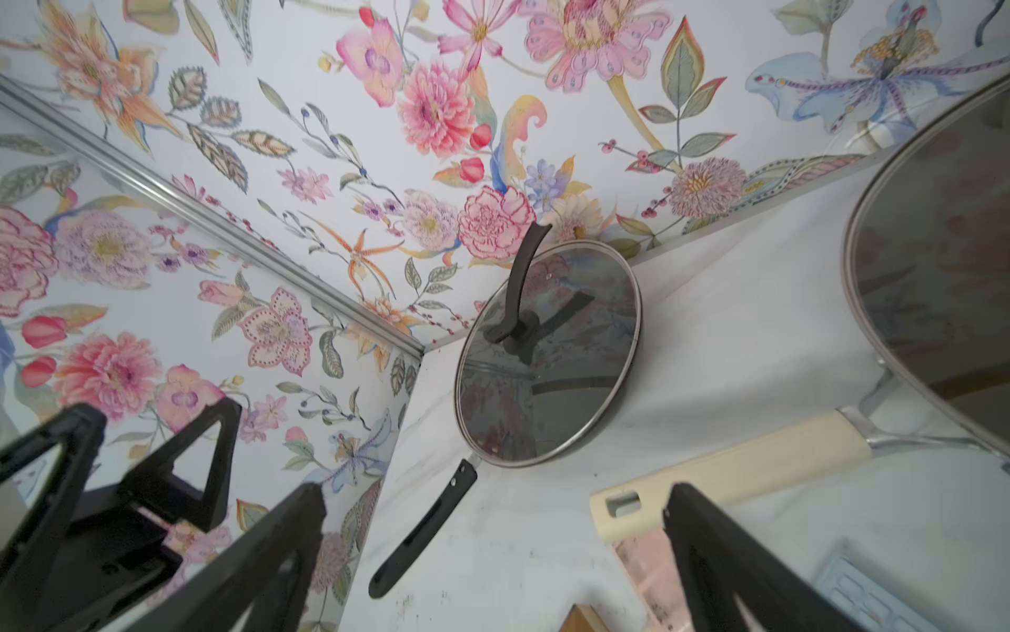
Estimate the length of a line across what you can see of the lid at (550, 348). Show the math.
Physical span ≈ 29.9 cm
Endpoints: (485, 459), (610, 247)
Span in the image = √((610 - 485)² + (459 - 247)²) = 246 px
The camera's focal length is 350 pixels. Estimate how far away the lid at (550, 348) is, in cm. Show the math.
Distance = focal length × physical span / span in the image = 350 × 29.9 / 246 = 42.5 cm
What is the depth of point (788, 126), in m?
0.409
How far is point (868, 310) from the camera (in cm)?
24.1
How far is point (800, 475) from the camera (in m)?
0.219
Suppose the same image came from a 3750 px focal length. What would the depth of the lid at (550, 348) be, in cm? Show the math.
Distance = focal length × physical span / span in the image = 3750 × 29.9 / 246 = 455.8 cm
